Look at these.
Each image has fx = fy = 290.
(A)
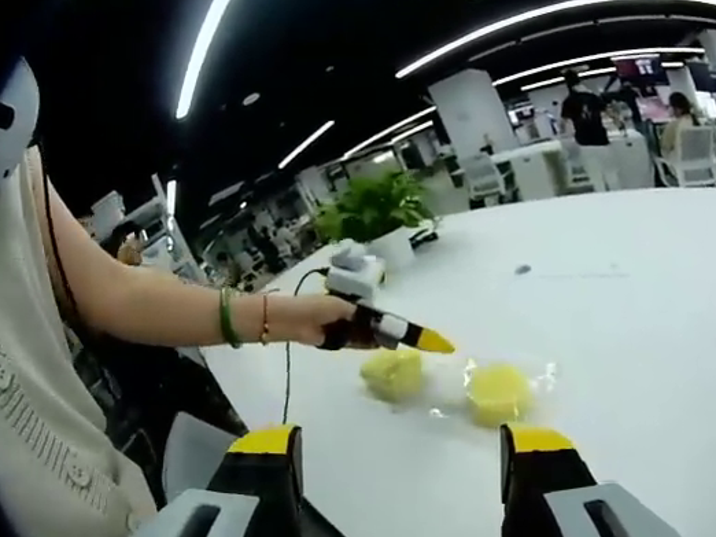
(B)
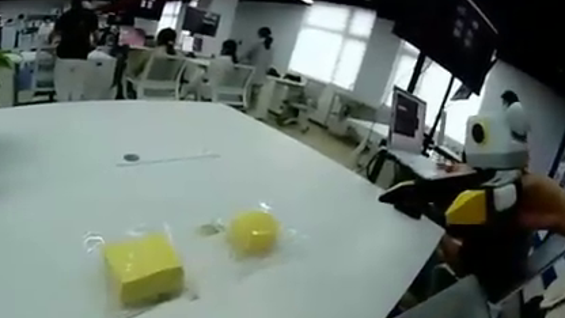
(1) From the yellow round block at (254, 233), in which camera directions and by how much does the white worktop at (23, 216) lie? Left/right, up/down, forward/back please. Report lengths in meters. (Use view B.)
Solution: left: 0.373 m / up: 0.023 m / back: 0.088 m
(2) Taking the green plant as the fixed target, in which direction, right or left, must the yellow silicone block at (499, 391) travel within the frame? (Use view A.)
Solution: left
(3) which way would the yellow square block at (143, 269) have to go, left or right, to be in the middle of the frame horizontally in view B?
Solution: right
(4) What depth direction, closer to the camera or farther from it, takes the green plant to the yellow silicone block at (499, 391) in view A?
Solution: closer
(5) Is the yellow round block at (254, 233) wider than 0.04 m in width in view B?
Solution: yes
